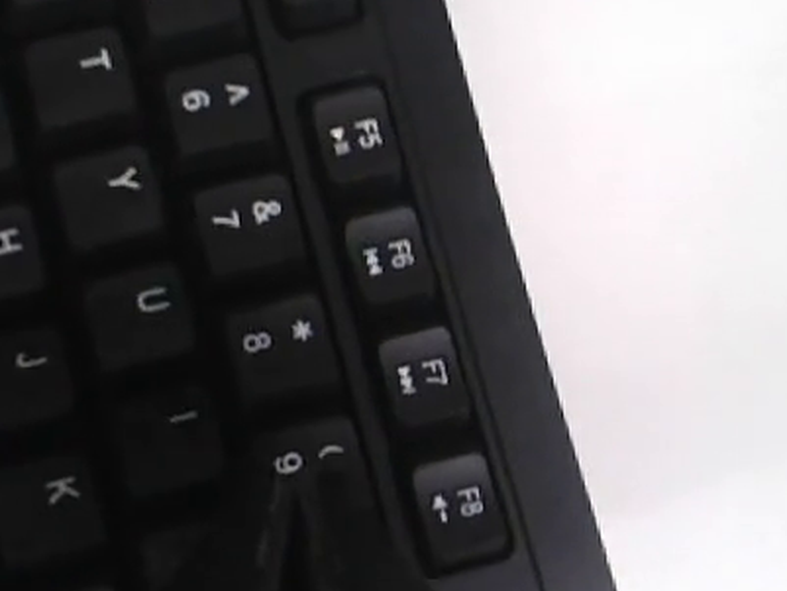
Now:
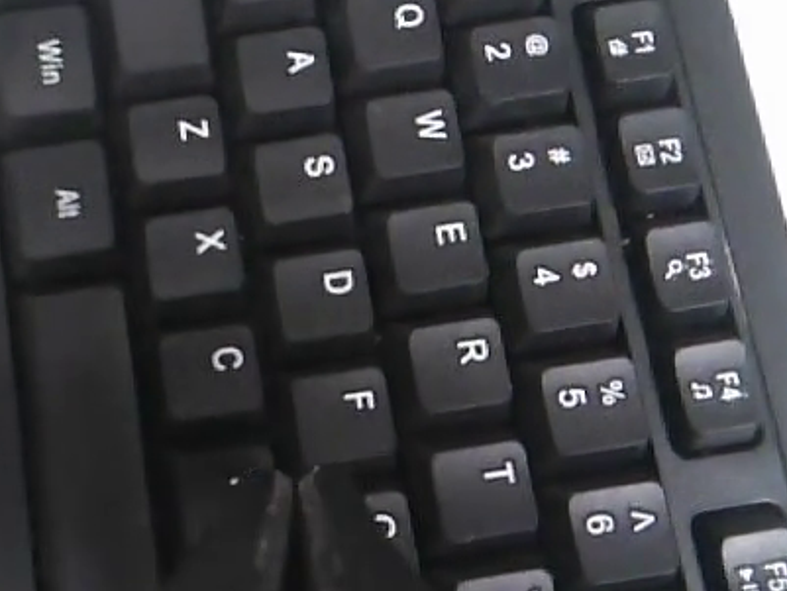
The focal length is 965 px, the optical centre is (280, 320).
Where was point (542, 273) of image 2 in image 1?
out of view
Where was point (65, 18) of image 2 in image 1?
out of view
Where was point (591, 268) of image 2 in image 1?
out of view
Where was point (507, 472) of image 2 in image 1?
[102, 54]
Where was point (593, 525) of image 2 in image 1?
[189, 97]
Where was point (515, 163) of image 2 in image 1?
out of view
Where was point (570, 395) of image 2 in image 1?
out of view
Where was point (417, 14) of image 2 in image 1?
out of view
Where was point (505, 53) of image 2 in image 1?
out of view
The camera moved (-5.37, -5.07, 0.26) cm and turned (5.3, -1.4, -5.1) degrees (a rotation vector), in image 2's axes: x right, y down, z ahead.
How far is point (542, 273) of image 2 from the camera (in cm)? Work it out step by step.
In image 1: out of view, so can't triangulate
Estimated depth ≈ 15.0 cm
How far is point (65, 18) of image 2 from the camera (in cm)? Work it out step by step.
In image 1: out of view, so can't triangulate
Estimated depth ≈ 15.8 cm
